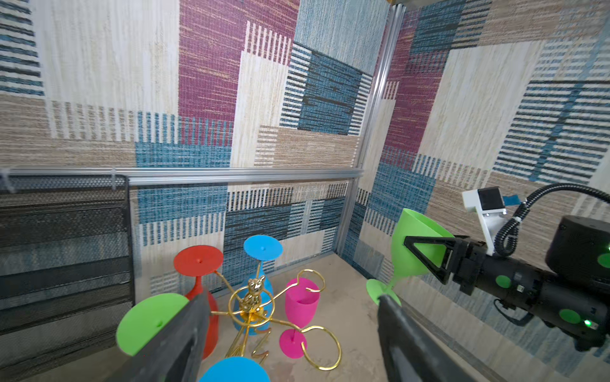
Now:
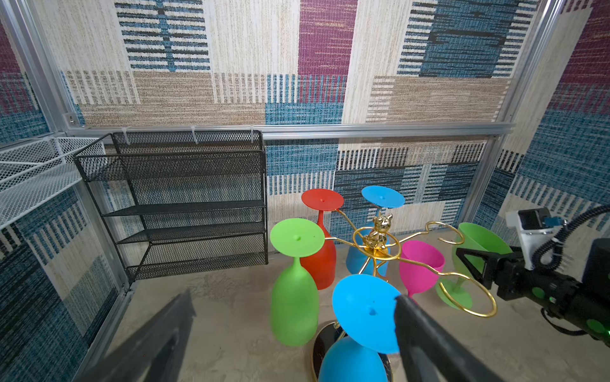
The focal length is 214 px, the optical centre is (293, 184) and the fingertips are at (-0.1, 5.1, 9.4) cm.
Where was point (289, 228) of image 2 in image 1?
[148, 312]
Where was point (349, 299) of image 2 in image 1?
out of view
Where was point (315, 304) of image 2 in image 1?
out of view
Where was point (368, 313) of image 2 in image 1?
out of view
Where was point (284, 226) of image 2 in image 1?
[141, 311]
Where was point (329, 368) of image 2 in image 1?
out of view
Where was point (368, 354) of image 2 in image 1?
out of view
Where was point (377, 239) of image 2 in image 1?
[252, 302]
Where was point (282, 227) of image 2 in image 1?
[138, 312]
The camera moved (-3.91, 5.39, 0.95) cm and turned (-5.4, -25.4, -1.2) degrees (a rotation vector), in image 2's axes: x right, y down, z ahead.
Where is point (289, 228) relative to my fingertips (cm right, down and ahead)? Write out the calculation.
Same point in image 1: (148, 312)
Lens distortion: small, but non-square pixels can throw off triangulation
Depth by eye ≈ 31.0 cm
Right of the camera ≈ -0.5 cm
Down from the camera ≈ 5.9 cm
Offset = (right, down, depth) − fingertips = (-0.5, 5.9, 31.0) − (-0.1, 5.1, 9.4) = (-0.4, 0.8, 21.6) cm
Would closing now pinch that exact spot? no
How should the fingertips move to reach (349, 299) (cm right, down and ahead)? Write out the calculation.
Same point in image 1: out of view, so can't triangulate
Depth by eye ≈ 21.2 cm
Right of the camera ≈ 5.6 cm
Down from the camera ≈ 10.6 cm
Offset = (right, down, depth) − fingertips = (5.6, 10.6, 21.2) − (-0.1, 5.1, 9.4) = (5.7, 5.5, 11.8) cm
Would closing now pinch that exact spot? no
